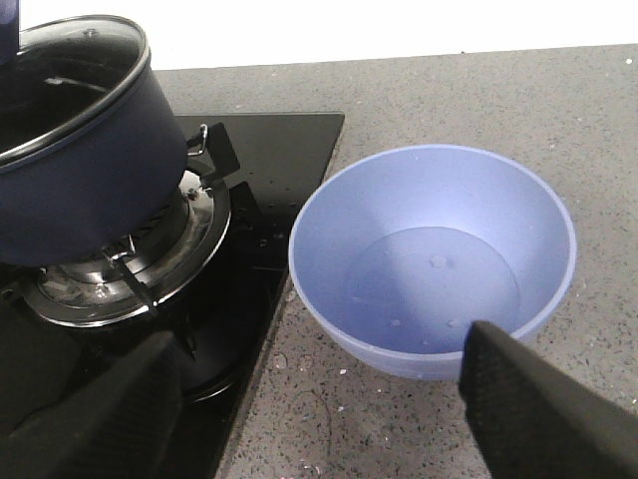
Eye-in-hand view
**Depth check: which is nearer the camera, the surface at (29, 372) or the surface at (418, 363)?**
surface at (418, 363)

**what depth is the surface at (258, 420) at
[cm] Just the number.**
28.5

**What is the depth value of the surface at (612, 216), in cm? Just the number.**
33.3

